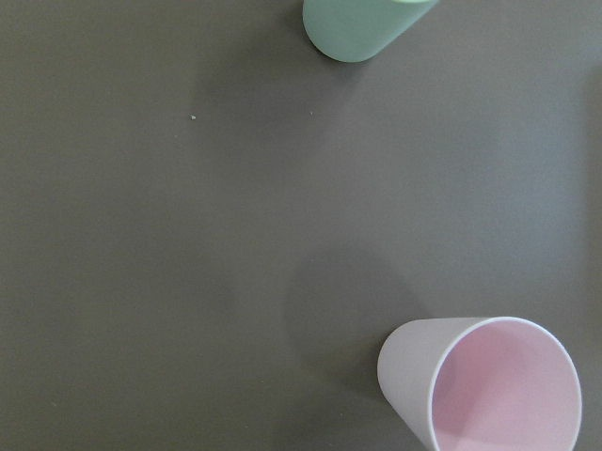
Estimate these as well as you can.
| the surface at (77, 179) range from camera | 23.9 cm |
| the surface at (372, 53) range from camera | 26.7 cm |
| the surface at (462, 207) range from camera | 28.7 cm |
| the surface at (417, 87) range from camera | 28.9 cm |
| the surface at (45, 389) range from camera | 22.5 cm |
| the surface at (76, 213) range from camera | 23.7 cm |
